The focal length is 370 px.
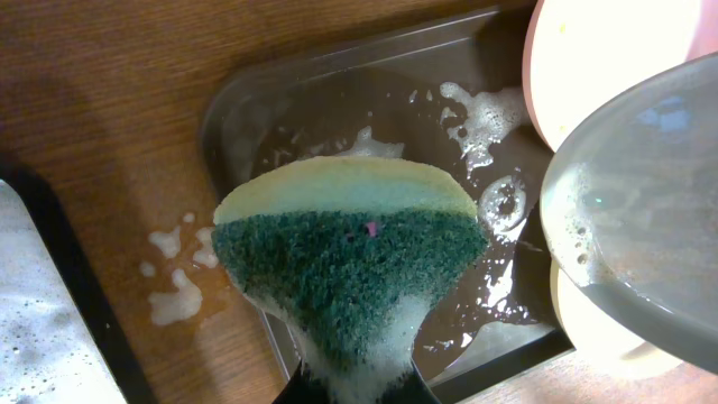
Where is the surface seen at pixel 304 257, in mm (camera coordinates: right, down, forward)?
(-11, 11, 72)

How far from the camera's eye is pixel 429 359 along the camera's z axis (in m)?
0.31

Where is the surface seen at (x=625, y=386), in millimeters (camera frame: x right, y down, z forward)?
(285, 197, 386)

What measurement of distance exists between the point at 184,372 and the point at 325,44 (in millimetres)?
257

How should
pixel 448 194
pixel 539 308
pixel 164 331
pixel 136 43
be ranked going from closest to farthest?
pixel 448 194 < pixel 136 43 < pixel 164 331 < pixel 539 308

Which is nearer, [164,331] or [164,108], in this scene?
[164,108]

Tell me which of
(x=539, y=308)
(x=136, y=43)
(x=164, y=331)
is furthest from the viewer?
(x=539, y=308)

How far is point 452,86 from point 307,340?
0.24 m

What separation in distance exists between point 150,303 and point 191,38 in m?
0.18

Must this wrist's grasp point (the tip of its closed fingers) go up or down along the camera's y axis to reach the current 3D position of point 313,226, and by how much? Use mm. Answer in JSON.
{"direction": "up", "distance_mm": 29}

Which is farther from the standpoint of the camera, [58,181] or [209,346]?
[209,346]

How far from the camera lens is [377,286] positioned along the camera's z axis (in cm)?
7.3

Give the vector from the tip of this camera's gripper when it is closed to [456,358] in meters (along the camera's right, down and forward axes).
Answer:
(0.086, 0.104, 0.225)

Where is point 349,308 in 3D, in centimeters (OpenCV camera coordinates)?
(-0.2, 2.1, 7.2)

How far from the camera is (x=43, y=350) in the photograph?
23.5cm

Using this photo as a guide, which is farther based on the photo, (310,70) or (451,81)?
(451,81)

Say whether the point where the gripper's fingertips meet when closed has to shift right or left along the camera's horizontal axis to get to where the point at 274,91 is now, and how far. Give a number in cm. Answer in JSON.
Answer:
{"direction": "left", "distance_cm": 5.7}

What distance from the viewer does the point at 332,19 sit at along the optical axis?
0.25m

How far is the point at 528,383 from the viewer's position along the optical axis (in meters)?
0.35

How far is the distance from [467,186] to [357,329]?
240 millimetres

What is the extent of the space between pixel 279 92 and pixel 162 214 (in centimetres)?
11.4

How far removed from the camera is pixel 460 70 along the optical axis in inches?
10.77

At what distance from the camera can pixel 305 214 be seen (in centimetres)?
7.3

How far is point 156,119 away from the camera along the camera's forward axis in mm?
233

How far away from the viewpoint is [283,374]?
0.28m

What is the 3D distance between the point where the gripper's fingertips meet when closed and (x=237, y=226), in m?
0.04

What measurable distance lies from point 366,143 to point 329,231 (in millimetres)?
201
